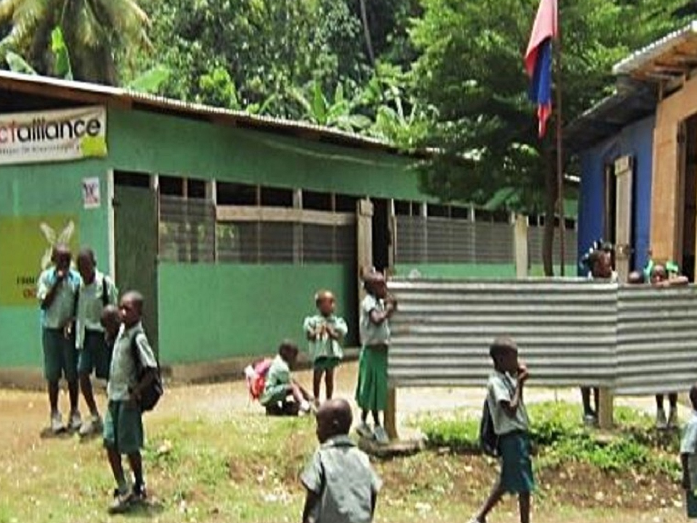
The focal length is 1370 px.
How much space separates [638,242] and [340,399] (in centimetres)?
1010

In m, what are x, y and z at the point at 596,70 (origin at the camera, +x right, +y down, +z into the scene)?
(3.13, -2.41, 17.46)

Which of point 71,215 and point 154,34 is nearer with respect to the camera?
point 71,215

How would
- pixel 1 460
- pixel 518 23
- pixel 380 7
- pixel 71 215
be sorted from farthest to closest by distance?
pixel 380 7 → pixel 518 23 → pixel 71 215 → pixel 1 460

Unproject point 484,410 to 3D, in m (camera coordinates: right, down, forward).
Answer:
(0.81, 0.89, 8.21)

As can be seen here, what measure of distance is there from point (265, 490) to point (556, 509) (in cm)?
198

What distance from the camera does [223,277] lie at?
622 inches

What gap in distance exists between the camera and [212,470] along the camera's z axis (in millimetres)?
9481

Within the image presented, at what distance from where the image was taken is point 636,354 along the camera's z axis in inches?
405

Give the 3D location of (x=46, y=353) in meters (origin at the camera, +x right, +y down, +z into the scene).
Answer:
(-2.38, 0.72, 10.69)

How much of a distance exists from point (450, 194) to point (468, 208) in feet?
12.9

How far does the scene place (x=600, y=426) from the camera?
10258 millimetres

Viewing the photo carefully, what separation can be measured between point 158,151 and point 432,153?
4.93 meters

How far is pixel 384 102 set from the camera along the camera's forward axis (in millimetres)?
34098

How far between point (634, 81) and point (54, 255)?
6.65 meters

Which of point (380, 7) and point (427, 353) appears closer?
point (427, 353)

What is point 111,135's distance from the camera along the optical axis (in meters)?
14.0

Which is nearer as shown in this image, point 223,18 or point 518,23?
point 518,23

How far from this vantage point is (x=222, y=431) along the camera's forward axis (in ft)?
33.9

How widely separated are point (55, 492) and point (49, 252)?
548 cm

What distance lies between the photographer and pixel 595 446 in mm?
9886

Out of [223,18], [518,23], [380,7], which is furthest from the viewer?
[380,7]

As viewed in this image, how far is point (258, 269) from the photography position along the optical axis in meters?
16.5
